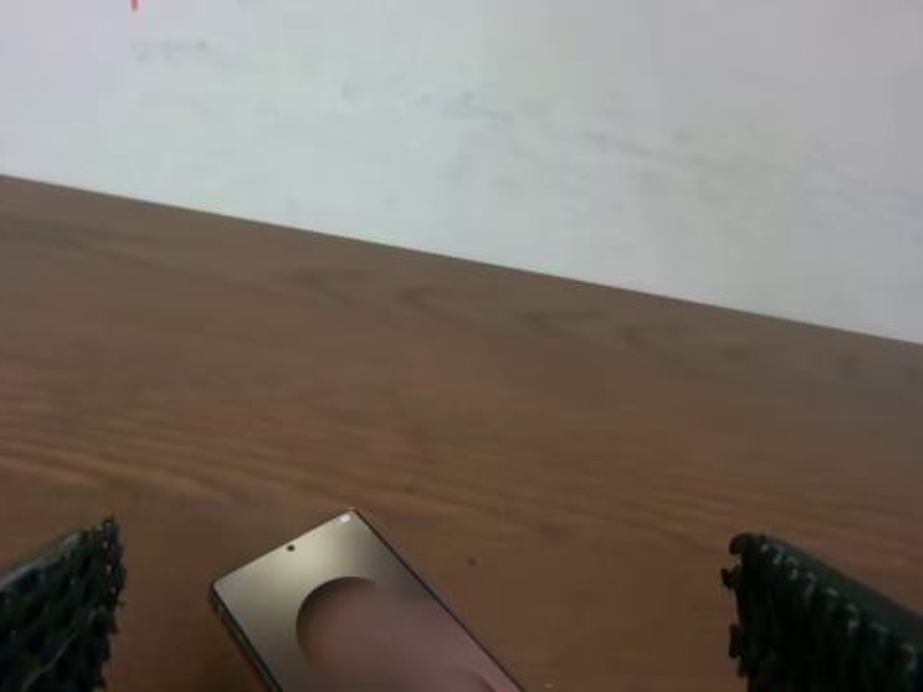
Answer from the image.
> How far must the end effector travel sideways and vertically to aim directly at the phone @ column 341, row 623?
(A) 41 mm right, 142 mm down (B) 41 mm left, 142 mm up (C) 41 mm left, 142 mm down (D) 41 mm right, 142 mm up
C
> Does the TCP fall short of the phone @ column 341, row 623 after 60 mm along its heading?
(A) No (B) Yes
B
